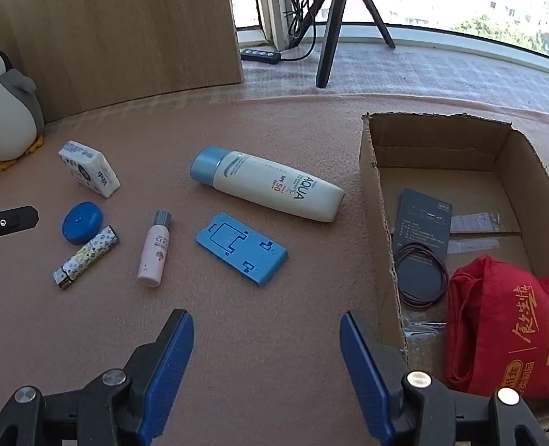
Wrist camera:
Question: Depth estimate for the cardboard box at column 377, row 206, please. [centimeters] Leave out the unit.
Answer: 21

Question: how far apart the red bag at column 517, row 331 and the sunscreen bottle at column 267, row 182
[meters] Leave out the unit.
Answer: 0.23

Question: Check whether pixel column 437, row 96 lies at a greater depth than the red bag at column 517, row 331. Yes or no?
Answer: Yes.

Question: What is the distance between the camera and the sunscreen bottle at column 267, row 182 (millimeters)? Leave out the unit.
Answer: 273

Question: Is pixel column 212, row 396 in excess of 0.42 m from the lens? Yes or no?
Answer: No.

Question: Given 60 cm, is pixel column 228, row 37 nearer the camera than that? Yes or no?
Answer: Yes.

